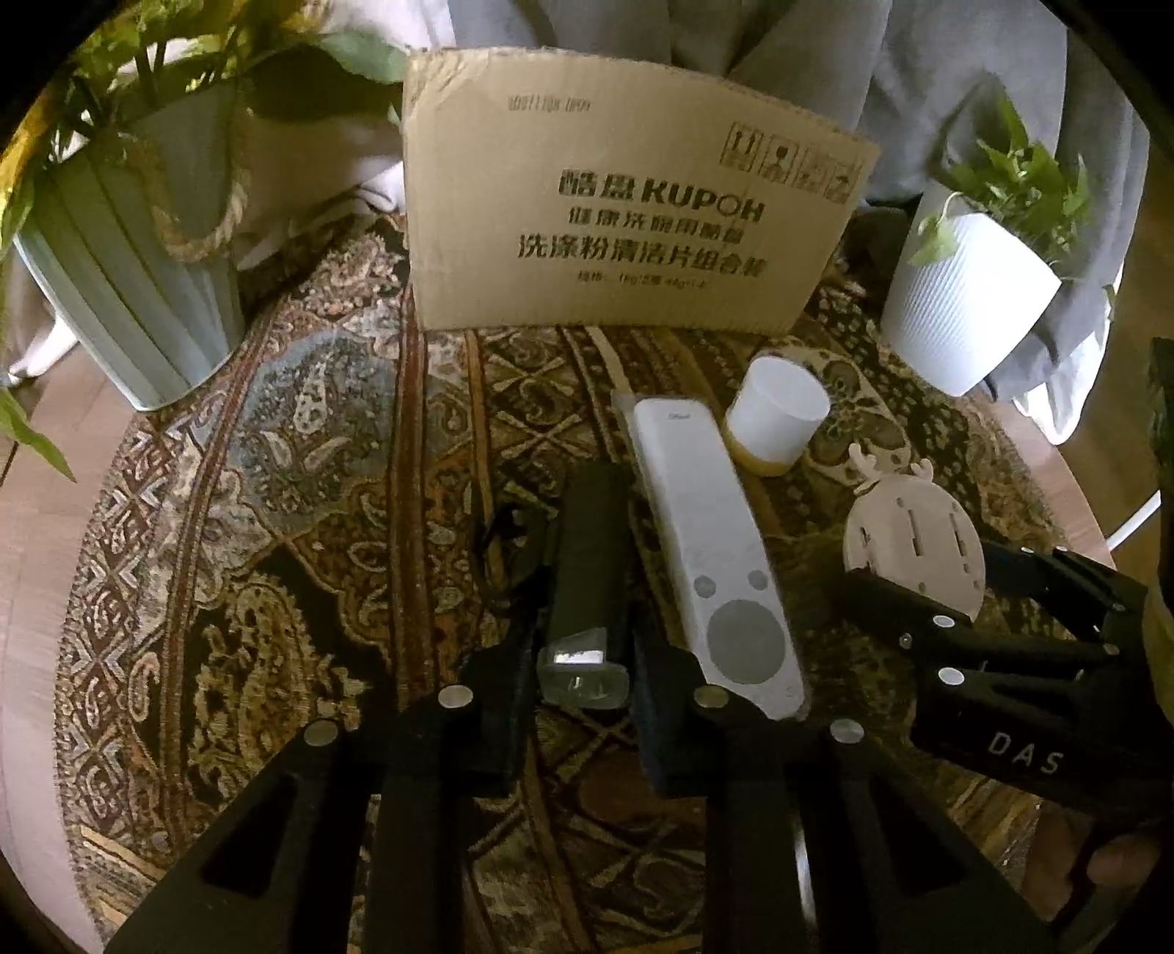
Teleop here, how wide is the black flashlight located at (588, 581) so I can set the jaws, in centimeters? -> 1.8 centimeters
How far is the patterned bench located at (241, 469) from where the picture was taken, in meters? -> 0.158 meters
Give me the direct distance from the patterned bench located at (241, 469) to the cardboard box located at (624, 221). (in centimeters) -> 20.7 centimeters
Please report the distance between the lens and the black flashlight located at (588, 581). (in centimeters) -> 10.5 centimeters
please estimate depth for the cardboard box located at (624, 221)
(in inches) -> 7.2 inches
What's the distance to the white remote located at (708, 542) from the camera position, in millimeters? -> 156 millimeters
